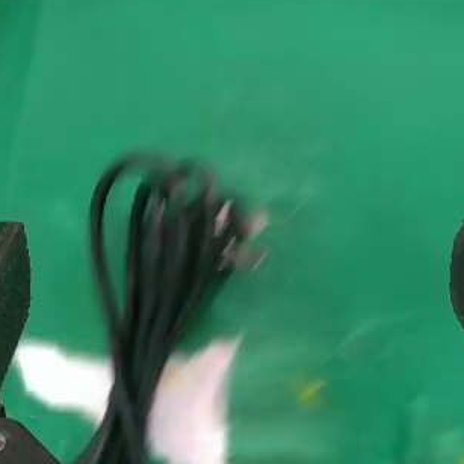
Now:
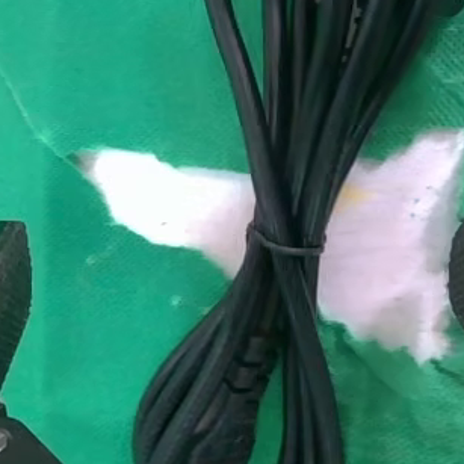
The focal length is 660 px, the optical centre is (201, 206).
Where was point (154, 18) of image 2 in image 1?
[78, 284]
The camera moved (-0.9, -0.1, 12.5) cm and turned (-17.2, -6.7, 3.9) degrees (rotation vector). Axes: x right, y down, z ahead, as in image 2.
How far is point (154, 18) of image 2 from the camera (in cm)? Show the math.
Same point in image 1: (78, 284)
Lens distortion: small
With the camera's turn undone = (78, 284) rotated by (17.2, 6.7, -3.9) degrees = (155, 90)
Parallax in y = 90 − 18 = 72 px
Pixels from centre = 90 − 206 = -116 px
Depth = (focal length × move down − pixels from centre × move ahead) ÷ parallax = (660 × (-0.1) − (-116) × 12.5) ÷ 72 = (-66 − (-1450)) ÷ 72 = 1384 ÷ 72 = 19.2 cm
